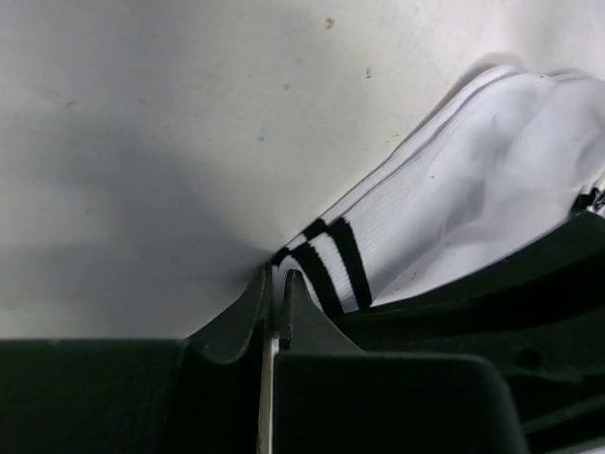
camera to the white sock at column 455, row 190 longer than camera to the point at column 104, row 91? yes
depth from camera for the point at column 121, row 81
Use inches. Digits only. 3.5
How far does the white sock at column 455, row 190 sit from the point at column 216, row 281? Use inches. Digits only. 5.4
Next, the distance between the point at column 104, row 91 and the point at column 364, row 255. Use inches. Digits only. 4.9
Give me the range from the camera to the point at column 142, row 419. Use inches. Digits only. 1.2
Could you tell me how far apart the point at column 66, row 143 and the point at column 336, row 119 really are? Use inches. Digits only. 3.4
